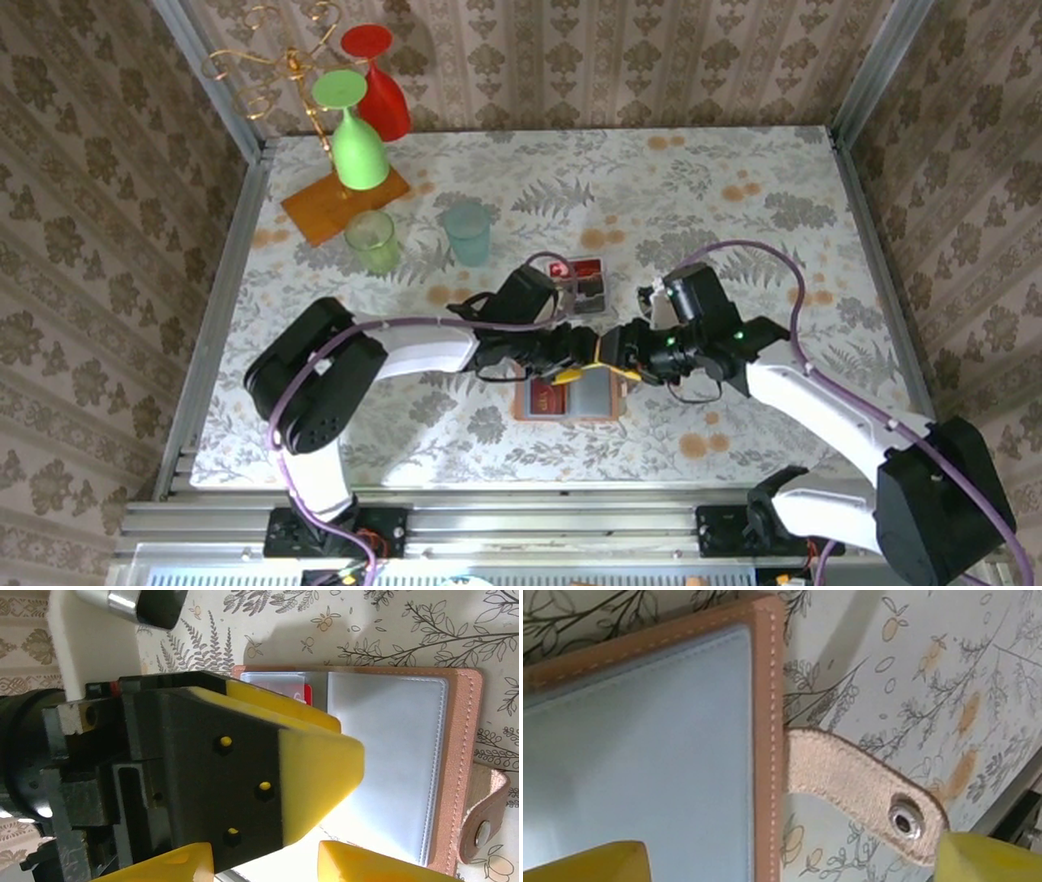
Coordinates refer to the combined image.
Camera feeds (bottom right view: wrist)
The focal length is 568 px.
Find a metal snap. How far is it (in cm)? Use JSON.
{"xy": [906, 818], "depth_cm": 13.5}
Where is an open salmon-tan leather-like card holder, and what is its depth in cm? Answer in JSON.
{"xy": [766, 744], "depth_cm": 14.0}
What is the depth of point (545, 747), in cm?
9.1
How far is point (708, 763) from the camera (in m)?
0.122
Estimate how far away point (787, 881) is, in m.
0.184
